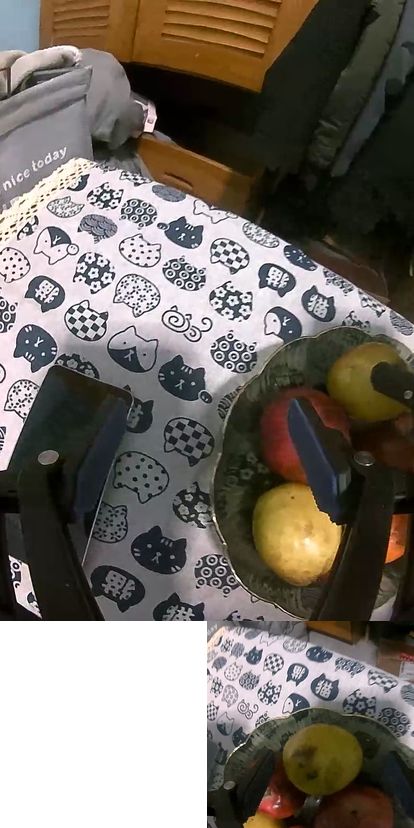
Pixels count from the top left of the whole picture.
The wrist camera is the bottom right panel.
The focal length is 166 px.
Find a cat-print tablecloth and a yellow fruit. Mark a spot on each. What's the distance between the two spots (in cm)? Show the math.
Cat-print tablecloth: pixel (364, 686), depth ~ 20.4 cm
Yellow fruit: pixel (323, 758), depth ~ 10.9 cm
Difference in the image plane ~ 7.8 cm
Depth difference = 20.4 - 10.9 = 9.5 cm
Straight-line distance = sqrt(difference in the image plane**2 + depth difference**2) = sqrt(7.8**2 + 9.5**2) = 12.3 cm
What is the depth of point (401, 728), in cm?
18.5
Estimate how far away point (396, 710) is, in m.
0.189
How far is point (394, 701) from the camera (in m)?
0.191
